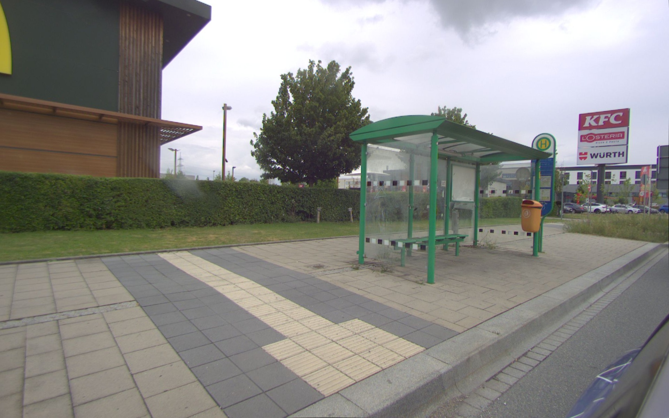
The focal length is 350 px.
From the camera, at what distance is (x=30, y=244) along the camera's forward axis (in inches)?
265

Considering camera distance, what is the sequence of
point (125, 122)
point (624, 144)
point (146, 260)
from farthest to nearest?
point (624, 144), point (125, 122), point (146, 260)

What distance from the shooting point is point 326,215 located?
14084 mm

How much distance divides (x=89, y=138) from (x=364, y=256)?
13183 millimetres

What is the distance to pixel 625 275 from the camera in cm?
709

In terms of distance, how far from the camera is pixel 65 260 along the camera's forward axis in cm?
566

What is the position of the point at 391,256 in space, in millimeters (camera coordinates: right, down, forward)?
(1260, 1023, 7084)

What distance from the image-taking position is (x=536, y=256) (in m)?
7.93

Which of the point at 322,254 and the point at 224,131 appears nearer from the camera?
the point at 322,254

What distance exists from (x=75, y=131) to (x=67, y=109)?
2.99 ft

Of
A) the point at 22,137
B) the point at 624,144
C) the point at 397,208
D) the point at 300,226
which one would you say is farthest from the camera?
the point at 624,144

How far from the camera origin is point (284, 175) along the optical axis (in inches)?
587

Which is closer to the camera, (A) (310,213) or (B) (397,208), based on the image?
(A) (310,213)

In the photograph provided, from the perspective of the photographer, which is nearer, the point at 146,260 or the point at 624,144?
the point at 146,260

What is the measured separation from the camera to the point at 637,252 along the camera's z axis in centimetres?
930

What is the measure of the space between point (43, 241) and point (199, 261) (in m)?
3.80

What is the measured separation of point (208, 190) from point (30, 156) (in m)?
7.60

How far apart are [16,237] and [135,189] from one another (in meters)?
2.73

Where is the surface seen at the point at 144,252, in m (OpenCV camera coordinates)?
(-3.48, 0.85, 6.46)

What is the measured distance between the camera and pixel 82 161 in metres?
13.8

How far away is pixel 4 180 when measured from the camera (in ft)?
26.0

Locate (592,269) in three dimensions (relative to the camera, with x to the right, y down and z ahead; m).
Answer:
(5.07, 1.21, 6.68)

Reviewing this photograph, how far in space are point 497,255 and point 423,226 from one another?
17.1ft
